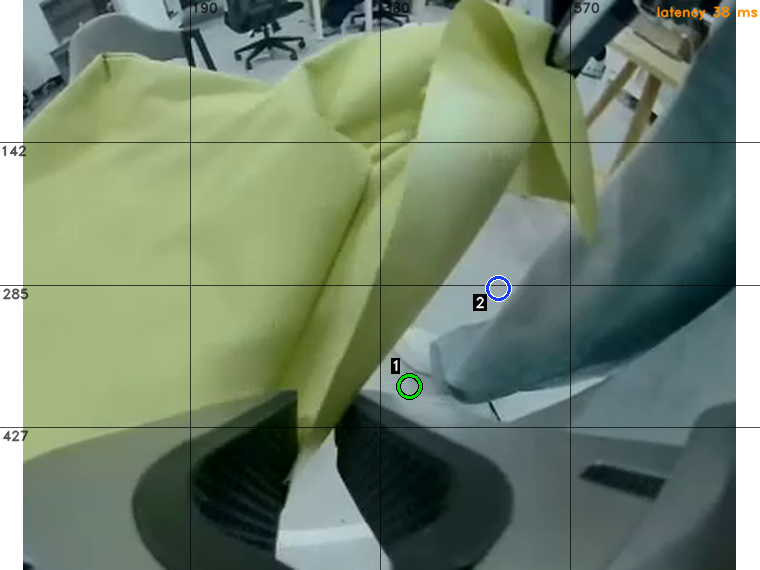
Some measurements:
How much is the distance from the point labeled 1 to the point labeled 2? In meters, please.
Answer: 0.44 m
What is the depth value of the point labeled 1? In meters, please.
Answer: 0.76 m
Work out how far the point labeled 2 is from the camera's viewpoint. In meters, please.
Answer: 0.95 m
